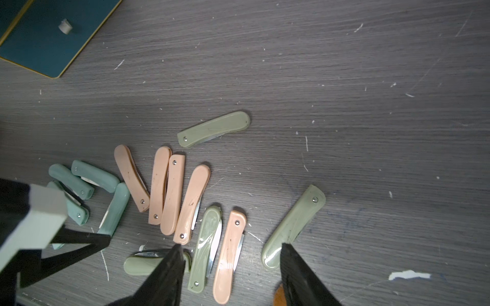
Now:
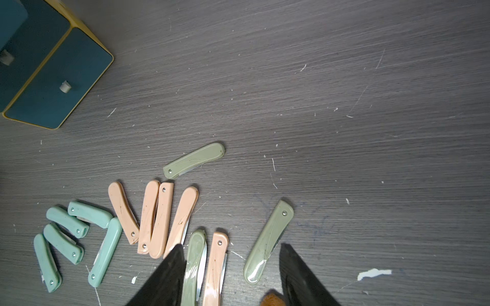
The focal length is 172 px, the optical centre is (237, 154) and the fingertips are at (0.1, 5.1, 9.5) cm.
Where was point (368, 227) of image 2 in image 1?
[410, 225]
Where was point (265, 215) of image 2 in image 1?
[291, 199]
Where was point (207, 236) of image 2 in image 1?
[222, 213]
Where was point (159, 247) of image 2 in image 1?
[170, 224]
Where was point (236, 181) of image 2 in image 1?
[260, 157]
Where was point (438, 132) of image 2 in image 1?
out of view
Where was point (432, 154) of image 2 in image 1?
out of view
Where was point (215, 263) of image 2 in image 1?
[231, 242]
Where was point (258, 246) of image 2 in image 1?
[281, 231]
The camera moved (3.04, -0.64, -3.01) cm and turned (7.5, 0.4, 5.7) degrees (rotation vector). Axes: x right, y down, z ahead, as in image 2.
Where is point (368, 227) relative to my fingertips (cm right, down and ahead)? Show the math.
Match in image 1: (410, 225)
Lens distortion: small
Without the rotation = (410, 225) rotated by (-7.5, -0.4, -5.7) degrees = (425, 233)
Disparity in x = 425 − 368 = 57 px
Pixels from centre = 425 − 237 = 188 px
Depth = (focal length × move right − pixels from centre × move ahead) / disparity = (172 × 3.04 − 188 × (-3.01)) / 57 = (522.88 − (-565.88)) / 57 = 1088.76 / 57 = 19.1 cm
Right of the camera ≈ 14.7 cm
Down from the camera ≈ 7.6 cm
Offset = (right, down, depth) − fingertips = (14.7, 7.6, 19.1) − (0.1, 5.1, 9.5) = (14.6, 2.5, 9.6) cm
Between the fingers? no
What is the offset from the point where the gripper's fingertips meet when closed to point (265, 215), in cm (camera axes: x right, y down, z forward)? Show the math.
Match in image 1: (291, 199)
Lens distortion: small
Without the rotation = (291, 199) rotated by (-7.5, -0.4, -5.7) degrees = (297, 218)
Disparity in x = 297 − 265 = 32 px
Pixels from centre = 297 − 237 = 60 px
Depth = (focal length × move right − pixels from centre × move ahead) / disparity = (172 × 3.04 − 60 × (-3.01)) / 32 = (522.88 − (-180.6)) / 32 = 703.48 / 32 = 22.0 cm
Right of the camera ≈ 3.7 cm
Down from the camera ≈ 7.4 cm
Offset = (right, down, depth) − fingertips = (3.7, 7.4, 22.0) − (0.1, 5.1, 9.5) = (3.6, 2.3, 12.5) cm
Between the fingers? no
